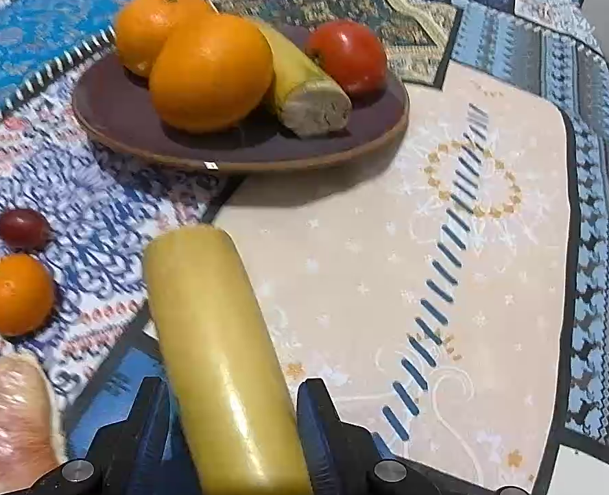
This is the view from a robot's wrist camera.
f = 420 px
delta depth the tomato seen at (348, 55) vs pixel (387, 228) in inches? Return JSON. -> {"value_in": 1.2}
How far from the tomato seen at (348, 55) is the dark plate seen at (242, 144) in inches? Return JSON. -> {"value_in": 3.2}
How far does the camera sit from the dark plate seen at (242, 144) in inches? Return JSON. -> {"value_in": 8.1}
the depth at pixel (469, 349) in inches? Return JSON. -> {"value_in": 6.2}
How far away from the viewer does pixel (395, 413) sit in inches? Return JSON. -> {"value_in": 5.6}
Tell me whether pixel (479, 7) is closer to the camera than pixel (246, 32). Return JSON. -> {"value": false}
